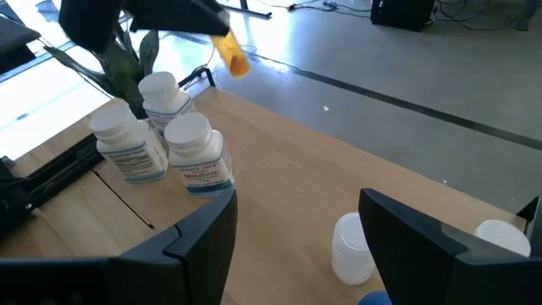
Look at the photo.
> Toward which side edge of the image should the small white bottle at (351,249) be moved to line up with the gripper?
Left
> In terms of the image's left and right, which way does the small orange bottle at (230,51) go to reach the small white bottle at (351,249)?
Right
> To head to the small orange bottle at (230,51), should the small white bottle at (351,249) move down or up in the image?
Up
